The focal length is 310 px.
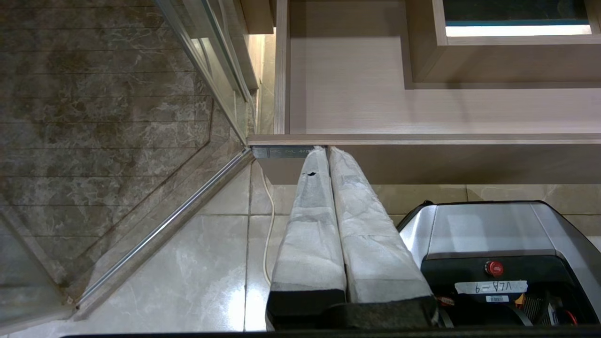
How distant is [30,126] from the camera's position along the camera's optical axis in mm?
863

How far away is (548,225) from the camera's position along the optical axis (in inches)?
21.80

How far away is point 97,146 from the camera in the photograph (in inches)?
33.04

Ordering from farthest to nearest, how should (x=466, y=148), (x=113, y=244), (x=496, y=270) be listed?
(x=113, y=244) > (x=496, y=270) > (x=466, y=148)

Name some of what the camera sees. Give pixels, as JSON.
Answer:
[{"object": "white cord", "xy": [272, 216]}]

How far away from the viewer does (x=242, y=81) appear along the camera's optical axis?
747 millimetres

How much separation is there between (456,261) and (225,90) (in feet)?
1.756

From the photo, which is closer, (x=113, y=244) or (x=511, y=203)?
(x=511, y=203)

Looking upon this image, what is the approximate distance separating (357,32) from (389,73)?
0.116 metres

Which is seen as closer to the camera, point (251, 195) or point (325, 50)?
point (325, 50)

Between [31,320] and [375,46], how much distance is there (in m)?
0.905

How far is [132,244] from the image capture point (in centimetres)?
77.6

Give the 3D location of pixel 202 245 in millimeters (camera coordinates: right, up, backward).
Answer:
(-254, -183, -792)

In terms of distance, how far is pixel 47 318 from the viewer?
65.6 cm

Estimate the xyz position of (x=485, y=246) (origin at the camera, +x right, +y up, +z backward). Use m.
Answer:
(0.331, -0.128, -0.543)

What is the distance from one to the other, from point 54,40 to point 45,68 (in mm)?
92

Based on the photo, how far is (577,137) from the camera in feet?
1.205

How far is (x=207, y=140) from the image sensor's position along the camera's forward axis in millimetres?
850
